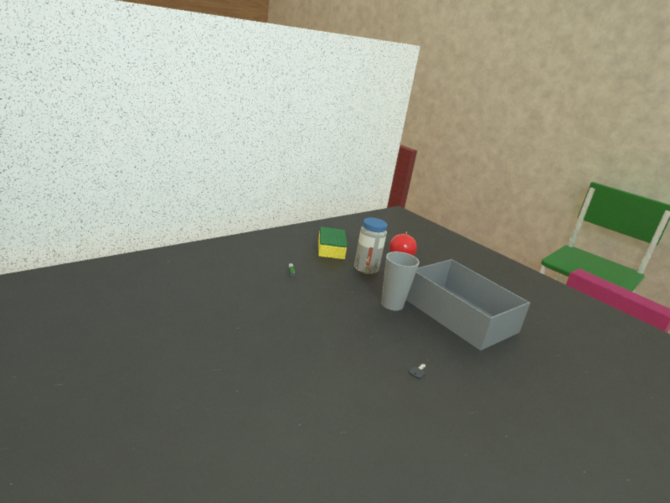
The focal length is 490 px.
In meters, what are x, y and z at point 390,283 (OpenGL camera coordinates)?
(0.114, -0.066, -1.004)

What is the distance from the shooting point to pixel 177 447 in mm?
634

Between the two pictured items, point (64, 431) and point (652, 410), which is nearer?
point (64, 431)

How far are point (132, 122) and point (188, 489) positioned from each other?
0.759 metres

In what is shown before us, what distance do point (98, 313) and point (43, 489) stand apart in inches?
14.26

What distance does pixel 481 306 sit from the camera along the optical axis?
3.570ft

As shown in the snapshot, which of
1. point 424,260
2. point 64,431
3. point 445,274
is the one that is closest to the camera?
point 64,431

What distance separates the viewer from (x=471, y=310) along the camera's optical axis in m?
0.946

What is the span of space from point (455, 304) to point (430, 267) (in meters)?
0.137

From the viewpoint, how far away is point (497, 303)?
3.455 feet

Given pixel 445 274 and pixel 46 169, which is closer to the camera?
pixel 46 169

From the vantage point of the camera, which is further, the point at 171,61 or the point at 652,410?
the point at 171,61

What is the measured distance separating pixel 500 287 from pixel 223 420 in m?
0.640

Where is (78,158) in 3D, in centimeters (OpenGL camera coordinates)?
(-52.1, 18.8, -99.4)

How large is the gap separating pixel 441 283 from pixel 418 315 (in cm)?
15.5

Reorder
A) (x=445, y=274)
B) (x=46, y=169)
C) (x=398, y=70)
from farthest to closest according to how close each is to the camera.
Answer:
(x=398, y=70)
(x=445, y=274)
(x=46, y=169)

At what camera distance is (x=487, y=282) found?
1.066 meters

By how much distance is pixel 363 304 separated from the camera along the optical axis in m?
1.033

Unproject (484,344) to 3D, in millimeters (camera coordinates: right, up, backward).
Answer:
(288, -180, -943)

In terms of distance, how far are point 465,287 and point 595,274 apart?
178.5cm

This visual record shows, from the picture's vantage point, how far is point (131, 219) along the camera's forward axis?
112.1cm

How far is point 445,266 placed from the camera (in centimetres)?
112.8

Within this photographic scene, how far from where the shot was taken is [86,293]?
916 mm
